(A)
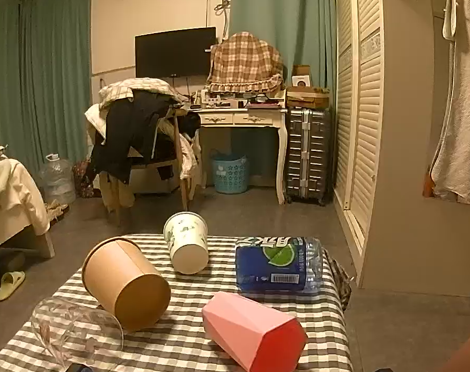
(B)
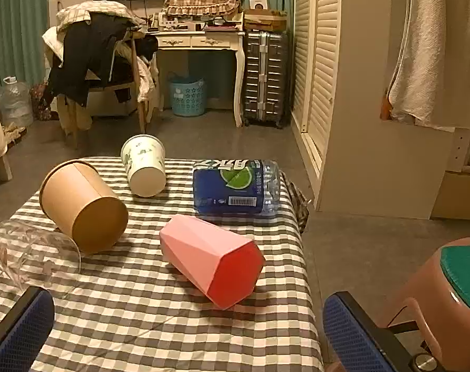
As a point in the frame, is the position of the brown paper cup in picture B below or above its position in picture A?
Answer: above
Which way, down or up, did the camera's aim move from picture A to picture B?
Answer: down
